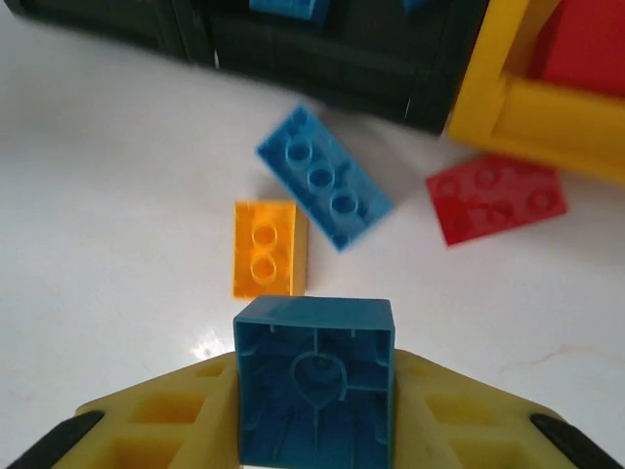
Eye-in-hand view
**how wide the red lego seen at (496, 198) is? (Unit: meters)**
0.03

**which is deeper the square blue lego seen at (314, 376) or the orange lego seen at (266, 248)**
orange lego

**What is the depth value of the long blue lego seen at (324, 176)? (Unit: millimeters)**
175

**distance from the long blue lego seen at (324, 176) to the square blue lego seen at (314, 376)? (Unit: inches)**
4

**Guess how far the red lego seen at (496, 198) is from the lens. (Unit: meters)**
0.15

